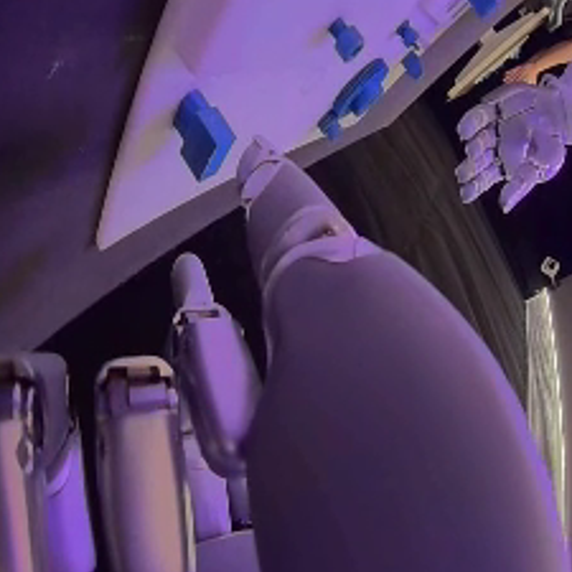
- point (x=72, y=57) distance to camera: 8.4 cm
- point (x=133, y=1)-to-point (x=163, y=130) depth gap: 5.9 cm
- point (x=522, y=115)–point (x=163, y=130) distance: 39.7 cm
